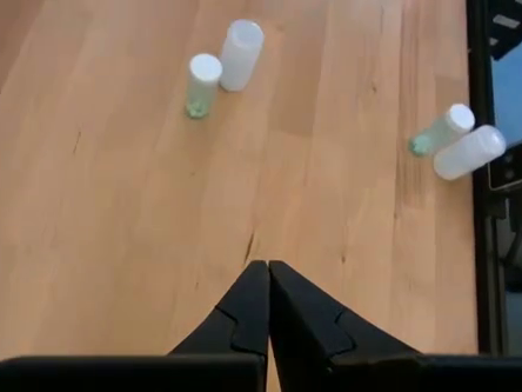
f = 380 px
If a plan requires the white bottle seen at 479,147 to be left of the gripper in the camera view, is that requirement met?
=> No
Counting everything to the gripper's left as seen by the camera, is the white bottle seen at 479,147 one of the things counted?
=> No
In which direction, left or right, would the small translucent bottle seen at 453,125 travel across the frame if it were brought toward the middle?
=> Left
